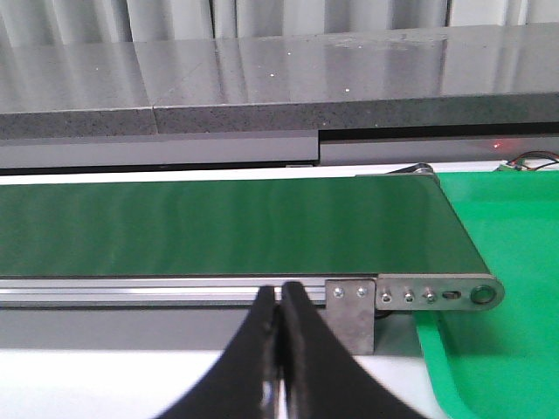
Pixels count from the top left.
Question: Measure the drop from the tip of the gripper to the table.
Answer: 173 mm.

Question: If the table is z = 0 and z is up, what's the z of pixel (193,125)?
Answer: 69 mm.

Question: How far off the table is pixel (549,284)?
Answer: 0 mm.

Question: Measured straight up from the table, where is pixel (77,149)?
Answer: 36 mm.

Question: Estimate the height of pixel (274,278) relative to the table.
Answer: 68 mm.

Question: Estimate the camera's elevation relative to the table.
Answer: 257 mm.

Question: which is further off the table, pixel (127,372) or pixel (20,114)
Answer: Pixel (20,114).

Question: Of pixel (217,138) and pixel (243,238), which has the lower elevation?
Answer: Pixel (217,138).

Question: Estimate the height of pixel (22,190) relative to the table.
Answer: 70 mm.

